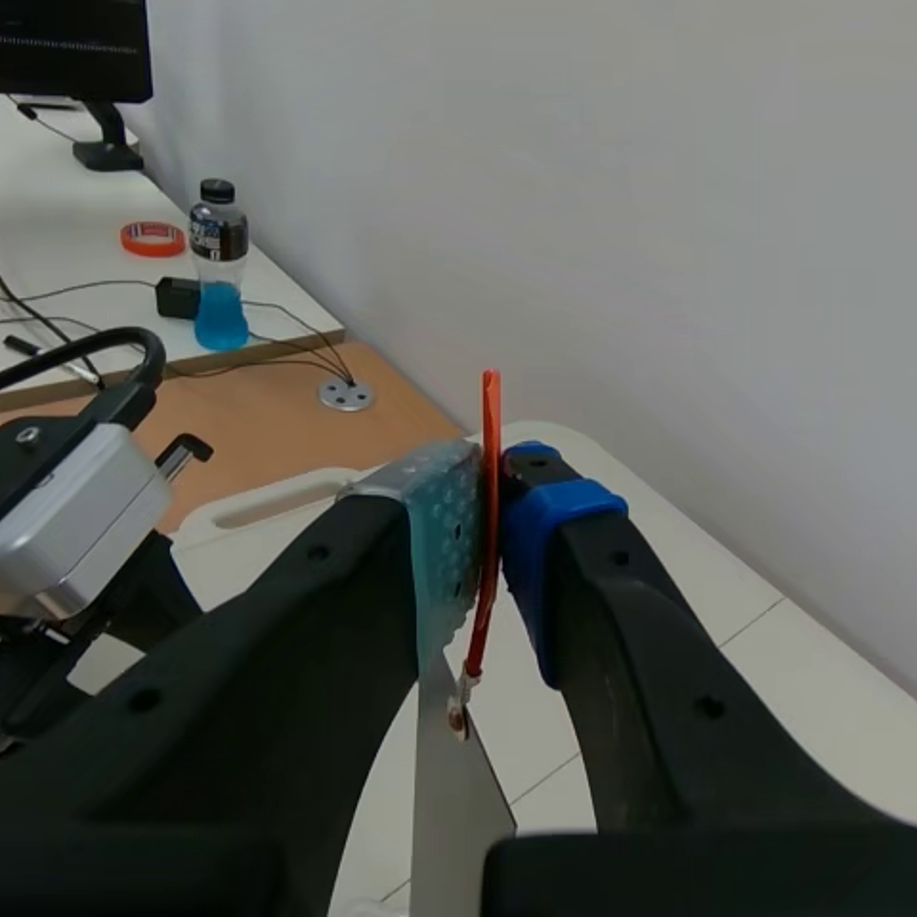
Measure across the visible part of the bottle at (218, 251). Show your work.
Physical size: about 22.6 cm
Endpoints: (218, 180), (218, 350)
Apparent size = 350 - 180 = 170 px
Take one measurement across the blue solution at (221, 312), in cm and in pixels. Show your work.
Physical size: about 9.0 cm
Endpoints: (221, 283), (221, 350)
Apparent size = 350 - 283 = 67 px
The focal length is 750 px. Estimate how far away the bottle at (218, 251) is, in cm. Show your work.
Depth = focal length * physical size / apparent size = 750 * 22.6 / 170 = 99.7 cm
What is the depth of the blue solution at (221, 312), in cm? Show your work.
Depth = focal length * physical size / apparent size = 750 * 9.0 / 67 = 100.7 cm
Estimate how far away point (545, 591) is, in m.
0.107
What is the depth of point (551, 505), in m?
0.103
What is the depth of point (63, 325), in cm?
96.7
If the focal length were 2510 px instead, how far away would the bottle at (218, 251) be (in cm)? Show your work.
Depth = focal length * physical size / apparent size = 2510 * 22.6 / 170 = 333.7 cm
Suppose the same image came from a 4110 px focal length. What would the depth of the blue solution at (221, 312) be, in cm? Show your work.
Depth = focal length * physical size / apparent size = 4110 * 9.0 / 67 = 552.1 cm
